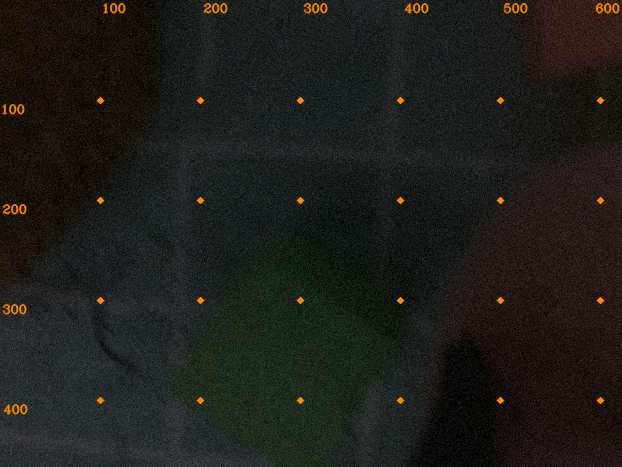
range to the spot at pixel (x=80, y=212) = 18.6 centimeters
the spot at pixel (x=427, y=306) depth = 17.6 centimeters
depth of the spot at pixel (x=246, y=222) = 18.2 centimeters
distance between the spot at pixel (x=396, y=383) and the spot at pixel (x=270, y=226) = 4.8 centimeters
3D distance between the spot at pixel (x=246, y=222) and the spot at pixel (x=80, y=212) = 3.9 centimeters
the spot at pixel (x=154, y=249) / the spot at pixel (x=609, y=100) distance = 11.1 centimeters
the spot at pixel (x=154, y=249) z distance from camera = 18.5 centimeters
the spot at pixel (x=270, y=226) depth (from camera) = 18.1 centimeters
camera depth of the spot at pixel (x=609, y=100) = 16.4 centimeters
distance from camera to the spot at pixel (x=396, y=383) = 18.1 centimeters
